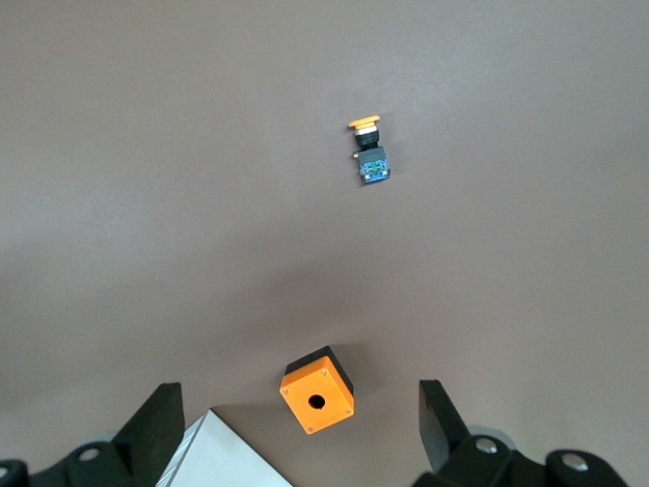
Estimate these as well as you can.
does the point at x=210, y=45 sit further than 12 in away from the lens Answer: Yes
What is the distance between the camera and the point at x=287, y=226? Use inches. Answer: 21.3 in.
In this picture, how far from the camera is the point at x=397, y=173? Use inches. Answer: It's 20.3 in away.
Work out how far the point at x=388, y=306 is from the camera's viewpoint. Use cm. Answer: I'd say 55.6 cm.
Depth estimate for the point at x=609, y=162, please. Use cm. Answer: About 49.4 cm.
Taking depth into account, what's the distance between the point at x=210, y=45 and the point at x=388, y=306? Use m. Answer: Estimated: 0.410 m.
